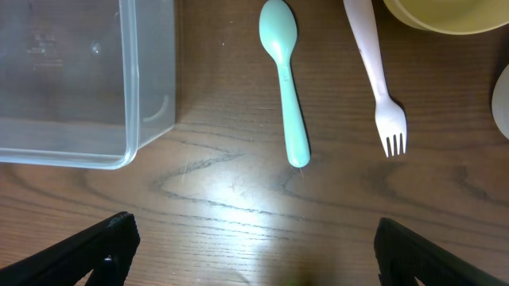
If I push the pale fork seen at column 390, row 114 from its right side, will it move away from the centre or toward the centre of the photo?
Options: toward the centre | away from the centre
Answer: toward the centre
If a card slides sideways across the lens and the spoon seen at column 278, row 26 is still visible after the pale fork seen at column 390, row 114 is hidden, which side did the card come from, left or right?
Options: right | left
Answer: right
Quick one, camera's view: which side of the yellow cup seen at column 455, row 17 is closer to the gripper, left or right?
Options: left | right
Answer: left
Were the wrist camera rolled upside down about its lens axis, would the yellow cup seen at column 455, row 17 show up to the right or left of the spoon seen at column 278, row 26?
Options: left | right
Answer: left
